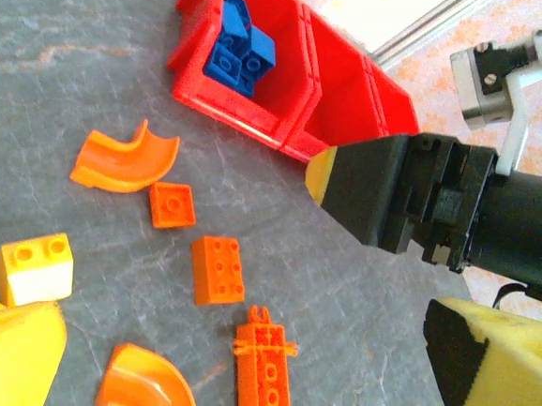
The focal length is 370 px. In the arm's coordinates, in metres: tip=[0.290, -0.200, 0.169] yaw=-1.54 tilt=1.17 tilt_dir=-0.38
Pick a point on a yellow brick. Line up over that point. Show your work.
Yellow brick: at (33, 268)
Where the gripper would land: (47, 365)
Offset right in the image ≈ -0.026 m
Offset up in the image ≈ 0.040 m
Image right, in the arm's axes = (cos(yaw), sin(yaw)) = (cos(-1.54), sin(-1.54)) = (0.031, -1.000)
Image up, in the arm's axes = (-sin(yaw), cos(yaw)) = (1.000, 0.031)
Move = offset right × image right + offset up × image up = -0.026 × (0.031, -1.000) + 0.040 × (1.000, 0.031) = (0.039, 0.027) m
Target = tip + move = (0.290, -0.200) + (0.039, 0.027) = (0.329, -0.173) m
Length of the move = √(0.039² + 0.027²) = 0.047 m
Lined up already (within 0.02 m)? 0.047 ≥ 0.02, so no
